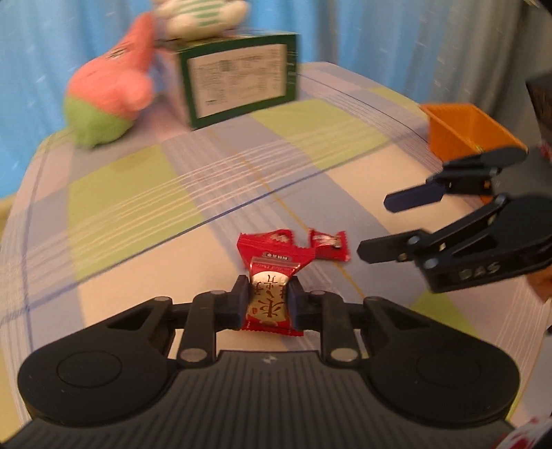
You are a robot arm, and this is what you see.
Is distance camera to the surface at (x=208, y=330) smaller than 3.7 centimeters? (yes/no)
No.
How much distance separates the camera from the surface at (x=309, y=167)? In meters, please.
0.30 meters.
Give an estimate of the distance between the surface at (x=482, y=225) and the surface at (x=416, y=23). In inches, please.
38 inches.
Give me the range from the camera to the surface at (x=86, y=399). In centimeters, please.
4 centimeters.
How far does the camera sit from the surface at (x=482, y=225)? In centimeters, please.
11 centimeters.
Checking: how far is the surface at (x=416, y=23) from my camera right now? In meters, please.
0.62 meters.
